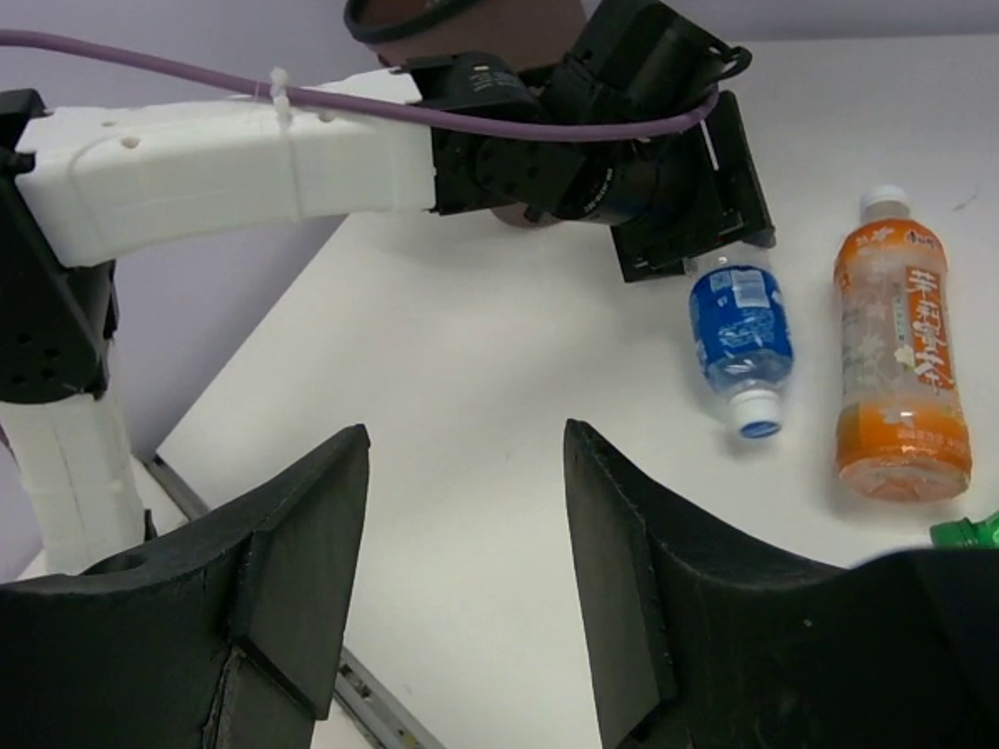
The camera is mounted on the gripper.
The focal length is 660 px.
Prompt: Cutting away the image from the bottom up, is the blue-labelled bottle located at (x=736, y=299) gone before the green bottle located at (x=994, y=532)?
Response: No

Prompt: Suppose the robot is aiming for the blue-labelled bottle located at (x=736, y=299) but is positioned above the green bottle located at (x=994, y=532) by mistake. To fix this, should it move left or right?
Response: Left

Prompt: For a person standing where the camera is and facing the same way, which hand, left or right, is farther from the blue-labelled bottle located at (x=736, y=299)?
Response: Left

Prompt: Relative to the gripper in the camera image, which side does the orange bottle located at (x=903, y=431) occupy, left or right?
Response: Right

Prompt: In a list sorted by decreasing x-coordinate, would an object exactly at the image centre come before or after the orange bottle located at (x=903, y=431)?
Response: After

